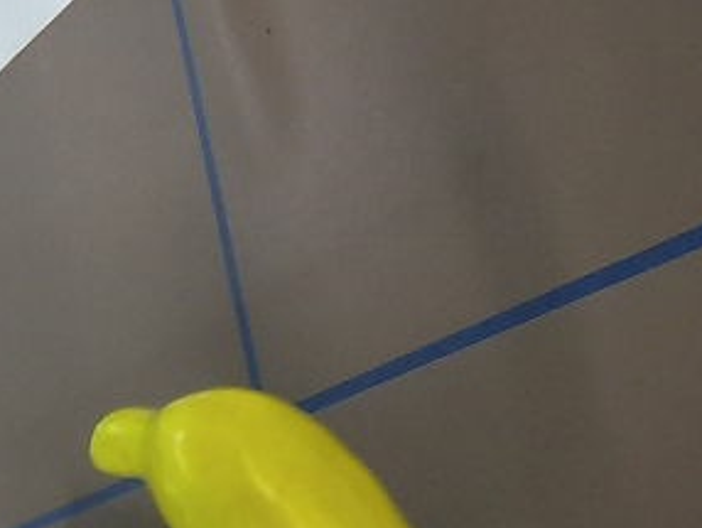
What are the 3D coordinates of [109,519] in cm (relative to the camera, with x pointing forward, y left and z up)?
(88.7, 18.5, -19.4)

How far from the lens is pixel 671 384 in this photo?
55.4 centimetres

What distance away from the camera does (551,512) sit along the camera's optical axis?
60.3cm

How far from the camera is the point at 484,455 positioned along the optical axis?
0.633m

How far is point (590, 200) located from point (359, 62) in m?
0.192

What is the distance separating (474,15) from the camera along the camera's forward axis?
640mm

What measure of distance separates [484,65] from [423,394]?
0.630ft

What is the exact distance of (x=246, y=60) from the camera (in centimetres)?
78.4

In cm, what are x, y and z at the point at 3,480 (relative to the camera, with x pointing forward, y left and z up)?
(100.0, 30.1, -18.6)

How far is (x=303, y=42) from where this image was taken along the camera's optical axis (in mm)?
743

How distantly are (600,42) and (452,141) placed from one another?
0.108 meters

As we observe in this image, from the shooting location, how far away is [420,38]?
669 mm

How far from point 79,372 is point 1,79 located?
299 millimetres

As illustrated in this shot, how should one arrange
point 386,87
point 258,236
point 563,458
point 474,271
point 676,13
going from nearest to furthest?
point 676,13
point 563,458
point 474,271
point 386,87
point 258,236

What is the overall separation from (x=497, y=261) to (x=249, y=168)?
223 mm

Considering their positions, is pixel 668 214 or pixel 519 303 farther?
pixel 519 303

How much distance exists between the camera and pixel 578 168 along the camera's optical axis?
23.27 inches

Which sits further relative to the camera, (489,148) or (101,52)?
(101,52)

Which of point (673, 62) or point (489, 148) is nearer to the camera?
point (673, 62)

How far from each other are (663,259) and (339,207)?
0.227 metres

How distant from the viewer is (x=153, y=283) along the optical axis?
2.805 ft

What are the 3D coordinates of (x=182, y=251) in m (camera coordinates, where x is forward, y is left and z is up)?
(0.831, 0.123, 0.009)

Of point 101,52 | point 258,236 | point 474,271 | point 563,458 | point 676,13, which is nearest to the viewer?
point 676,13
